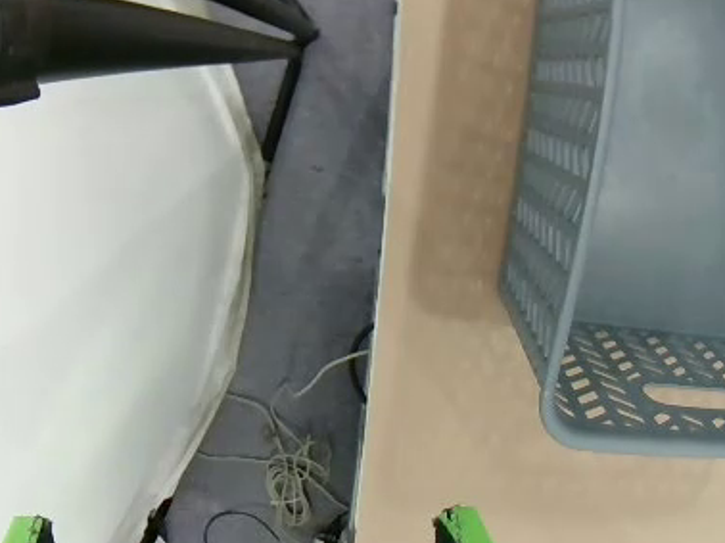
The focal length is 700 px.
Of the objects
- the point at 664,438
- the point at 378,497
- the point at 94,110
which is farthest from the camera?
the point at 94,110

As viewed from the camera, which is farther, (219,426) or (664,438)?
(219,426)

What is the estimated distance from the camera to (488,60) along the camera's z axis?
34.4cm

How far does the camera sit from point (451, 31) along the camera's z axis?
338 millimetres

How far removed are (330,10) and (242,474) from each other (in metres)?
0.93

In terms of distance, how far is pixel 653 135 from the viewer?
0.35m

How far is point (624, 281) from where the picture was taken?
0.38 meters

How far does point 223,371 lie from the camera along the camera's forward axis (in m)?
1.29

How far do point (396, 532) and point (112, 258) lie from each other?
0.38 meters

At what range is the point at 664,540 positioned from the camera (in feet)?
1.44

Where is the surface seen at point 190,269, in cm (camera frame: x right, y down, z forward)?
(-23.3, -0.4, 93.2)

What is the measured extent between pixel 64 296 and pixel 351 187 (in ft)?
2.53

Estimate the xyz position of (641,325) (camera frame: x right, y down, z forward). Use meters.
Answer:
(0.165, 0.028, 0.388)

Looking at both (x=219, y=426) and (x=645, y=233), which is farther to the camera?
(x=219, y=426)

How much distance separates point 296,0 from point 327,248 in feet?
1.48

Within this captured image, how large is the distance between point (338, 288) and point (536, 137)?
99.4 centimetres

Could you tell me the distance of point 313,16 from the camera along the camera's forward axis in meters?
1.16

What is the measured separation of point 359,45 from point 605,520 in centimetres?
94.9

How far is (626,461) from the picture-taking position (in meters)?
0.42

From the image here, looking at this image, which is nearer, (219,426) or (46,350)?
(46,350)

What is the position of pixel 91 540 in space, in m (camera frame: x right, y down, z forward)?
(-0.341, 0.340, 0.792)

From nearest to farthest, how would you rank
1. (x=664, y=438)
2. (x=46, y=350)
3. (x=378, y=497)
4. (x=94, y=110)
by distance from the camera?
1. (x=664, y=438)
2. (x=378, y=497)
3. (x=46, y=350)
4. (x=94, y=110)

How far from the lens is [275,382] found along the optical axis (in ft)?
4.45
